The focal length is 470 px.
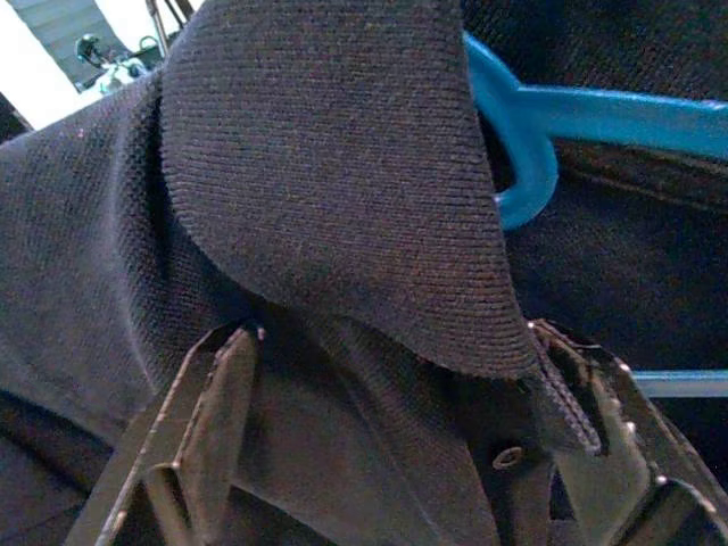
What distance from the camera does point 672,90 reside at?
0.076 metres

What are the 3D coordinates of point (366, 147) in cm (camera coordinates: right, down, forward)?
(0.0, -1.9, 6.9)

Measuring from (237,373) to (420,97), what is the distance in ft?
0.197

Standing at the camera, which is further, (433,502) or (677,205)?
(433,502)

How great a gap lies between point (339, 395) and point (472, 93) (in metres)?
0.076

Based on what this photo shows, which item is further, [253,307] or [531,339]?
[253,307]

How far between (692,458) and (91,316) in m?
0.116

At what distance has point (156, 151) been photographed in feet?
0.284

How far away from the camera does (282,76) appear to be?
0.070m

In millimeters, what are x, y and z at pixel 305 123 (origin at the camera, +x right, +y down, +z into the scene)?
(-10, -23, 71)

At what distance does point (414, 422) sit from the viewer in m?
0.106

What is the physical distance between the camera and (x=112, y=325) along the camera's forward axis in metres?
0.101

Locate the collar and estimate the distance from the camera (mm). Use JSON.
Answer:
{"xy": [342, 193], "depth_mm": 71}

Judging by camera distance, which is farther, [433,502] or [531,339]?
[433,502]

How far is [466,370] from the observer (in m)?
0.077

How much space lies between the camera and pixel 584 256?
95 mm

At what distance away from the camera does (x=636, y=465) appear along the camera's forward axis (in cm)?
6.8

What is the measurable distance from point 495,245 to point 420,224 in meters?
0.011
